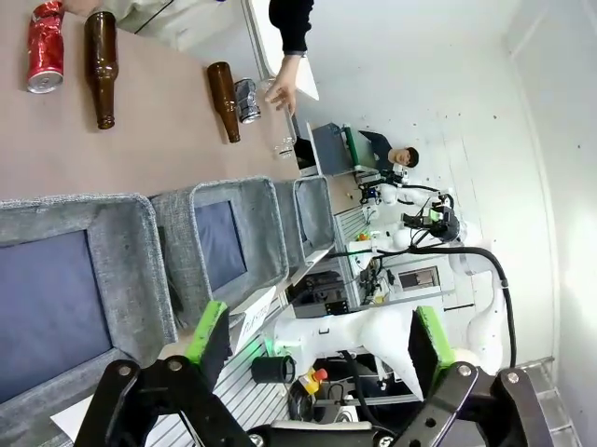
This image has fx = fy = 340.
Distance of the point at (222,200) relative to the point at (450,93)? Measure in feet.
10.9

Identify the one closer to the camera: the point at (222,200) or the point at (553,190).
point at (222,200)

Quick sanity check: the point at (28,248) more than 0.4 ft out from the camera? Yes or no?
yes

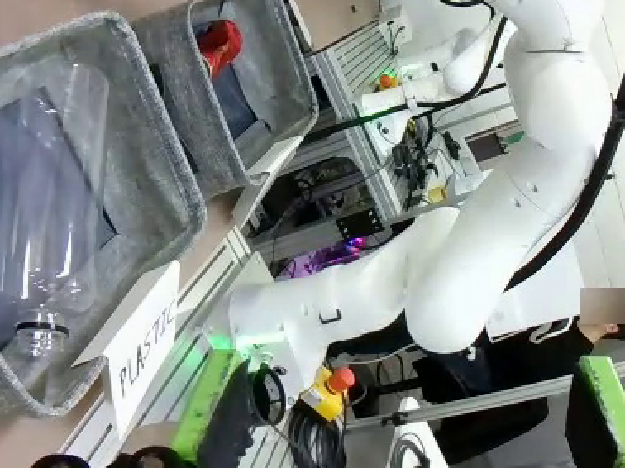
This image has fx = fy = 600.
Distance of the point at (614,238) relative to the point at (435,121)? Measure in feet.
5.1

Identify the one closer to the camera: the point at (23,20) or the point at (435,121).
point at (23,20)

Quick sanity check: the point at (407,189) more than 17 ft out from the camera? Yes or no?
no

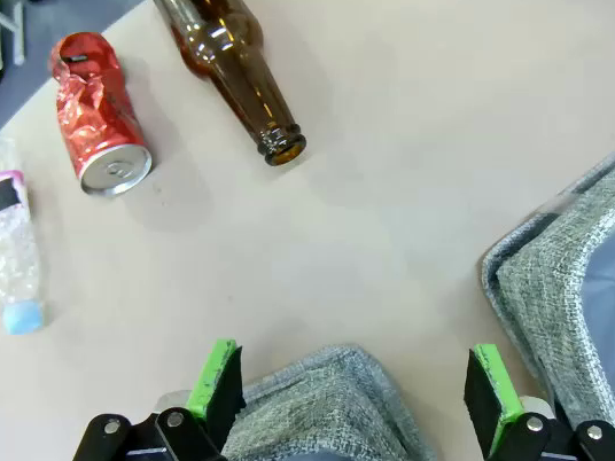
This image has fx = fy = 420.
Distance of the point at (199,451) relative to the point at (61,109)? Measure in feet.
0.9

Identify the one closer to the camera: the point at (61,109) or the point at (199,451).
point at (199,451)

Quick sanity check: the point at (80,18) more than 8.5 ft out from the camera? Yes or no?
no

